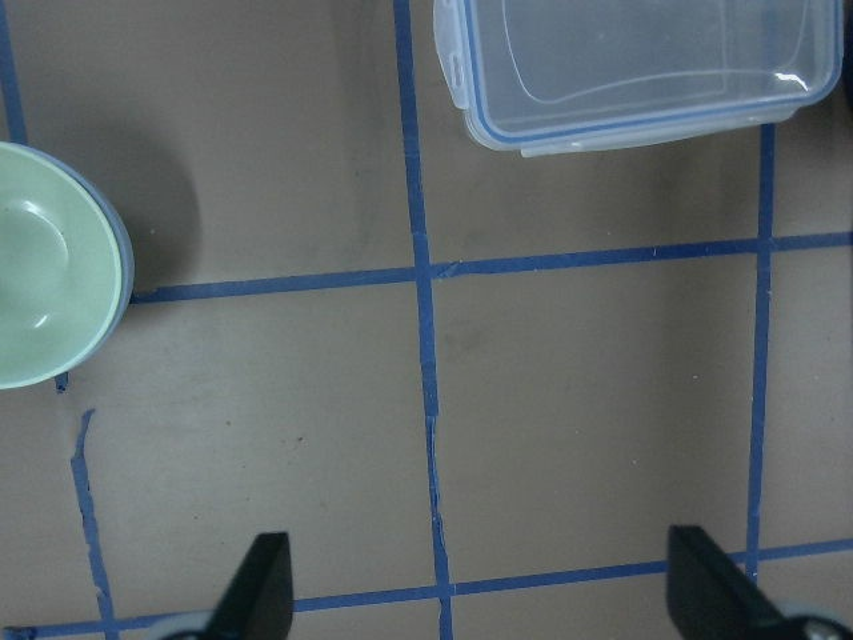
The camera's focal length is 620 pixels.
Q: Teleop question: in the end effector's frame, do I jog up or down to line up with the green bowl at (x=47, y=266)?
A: up
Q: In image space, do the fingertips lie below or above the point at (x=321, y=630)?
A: above
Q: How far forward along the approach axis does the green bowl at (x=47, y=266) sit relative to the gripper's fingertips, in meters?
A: roughly 0.239 meters
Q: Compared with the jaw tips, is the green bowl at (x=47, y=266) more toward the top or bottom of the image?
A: top
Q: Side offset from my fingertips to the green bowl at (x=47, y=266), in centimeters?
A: 25.5 centimeters left
